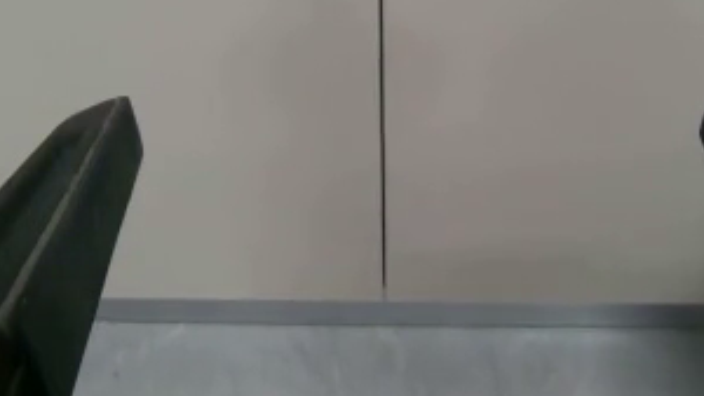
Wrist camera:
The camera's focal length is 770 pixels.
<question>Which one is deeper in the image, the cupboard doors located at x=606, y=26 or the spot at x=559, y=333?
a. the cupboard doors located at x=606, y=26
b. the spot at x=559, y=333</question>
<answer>b. the spot at x=559, y=333</answer>
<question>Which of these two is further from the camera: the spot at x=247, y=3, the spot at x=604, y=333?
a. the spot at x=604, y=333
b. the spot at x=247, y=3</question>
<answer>a. the spot at x=604, y=333</answer>
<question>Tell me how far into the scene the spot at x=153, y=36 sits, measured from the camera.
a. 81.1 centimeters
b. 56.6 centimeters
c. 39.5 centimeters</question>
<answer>b. 56.6 centimeters</answer>
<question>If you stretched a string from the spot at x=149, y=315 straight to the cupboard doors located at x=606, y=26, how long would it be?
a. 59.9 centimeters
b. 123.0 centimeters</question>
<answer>a. 59.9 centimeters</answer>
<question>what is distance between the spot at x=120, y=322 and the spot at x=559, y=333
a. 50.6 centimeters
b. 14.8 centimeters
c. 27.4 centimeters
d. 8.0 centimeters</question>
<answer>a. 50.6 centimeters</answer>
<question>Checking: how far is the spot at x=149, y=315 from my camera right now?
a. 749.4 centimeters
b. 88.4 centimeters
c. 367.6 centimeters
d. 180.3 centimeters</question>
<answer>b. 88.4 centimeters</answer>
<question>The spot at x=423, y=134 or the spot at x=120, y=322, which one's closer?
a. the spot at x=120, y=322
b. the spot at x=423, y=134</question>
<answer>b. the spot at x=423, y=134</answer>
